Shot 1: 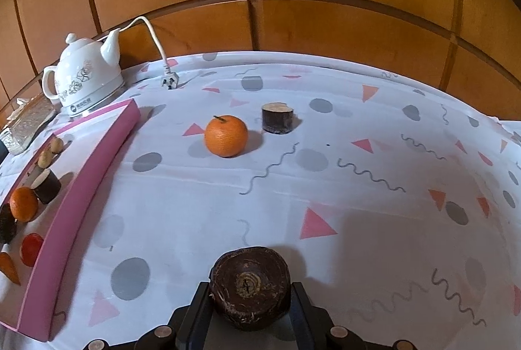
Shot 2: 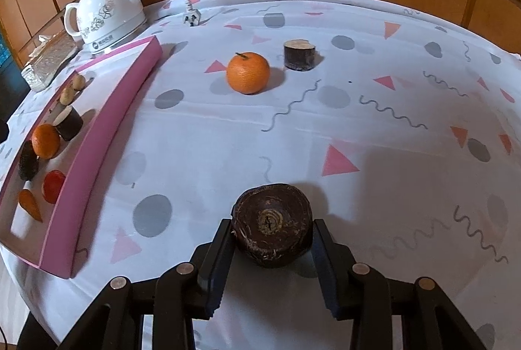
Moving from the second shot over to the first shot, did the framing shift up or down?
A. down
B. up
B

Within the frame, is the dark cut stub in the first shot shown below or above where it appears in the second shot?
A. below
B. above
A

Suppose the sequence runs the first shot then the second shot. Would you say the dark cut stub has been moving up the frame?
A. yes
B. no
A

